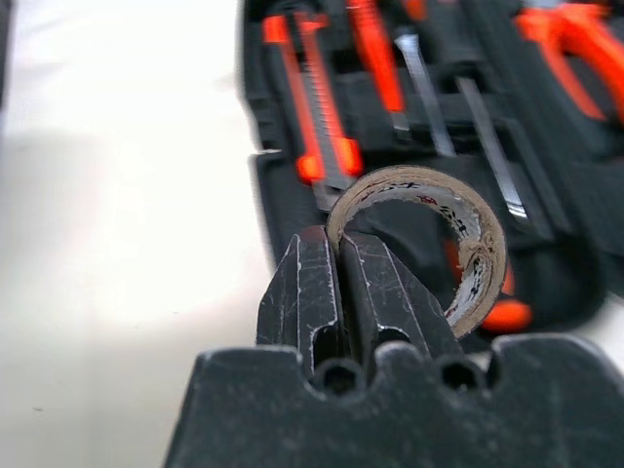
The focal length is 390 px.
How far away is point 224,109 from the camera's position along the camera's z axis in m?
0.23

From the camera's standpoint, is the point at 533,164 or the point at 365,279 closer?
the point at 365,279

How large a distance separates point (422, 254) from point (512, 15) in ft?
0.54

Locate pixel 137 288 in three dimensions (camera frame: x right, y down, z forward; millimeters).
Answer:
(-80, 27, 183)

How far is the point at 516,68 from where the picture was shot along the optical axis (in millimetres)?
204

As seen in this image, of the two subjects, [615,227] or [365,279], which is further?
[615,227]

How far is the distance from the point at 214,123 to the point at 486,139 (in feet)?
0.49

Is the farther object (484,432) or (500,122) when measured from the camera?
(500,122)

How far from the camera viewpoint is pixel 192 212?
0.20 meters

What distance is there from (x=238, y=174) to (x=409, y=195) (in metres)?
0.13

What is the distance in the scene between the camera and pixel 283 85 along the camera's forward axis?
211 mm

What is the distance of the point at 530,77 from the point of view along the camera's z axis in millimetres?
202

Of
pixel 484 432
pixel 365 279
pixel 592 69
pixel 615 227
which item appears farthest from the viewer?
pixel 592 69

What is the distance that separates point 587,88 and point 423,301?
0.21 m

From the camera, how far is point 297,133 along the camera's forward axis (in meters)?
0.20

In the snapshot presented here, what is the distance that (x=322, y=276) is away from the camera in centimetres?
7.1

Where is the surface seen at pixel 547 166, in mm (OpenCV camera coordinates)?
(114, -31, 181)

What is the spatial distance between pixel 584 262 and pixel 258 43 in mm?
204

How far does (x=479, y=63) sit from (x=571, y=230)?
10.1cm

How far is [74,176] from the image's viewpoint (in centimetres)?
21.0

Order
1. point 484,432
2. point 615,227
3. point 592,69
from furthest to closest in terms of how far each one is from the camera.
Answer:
1. point 592,69
2. point 615,227
3. point 484,432

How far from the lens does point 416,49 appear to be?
0.22 m

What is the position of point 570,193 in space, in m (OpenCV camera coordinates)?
(0.121, -0.017, 0.175)
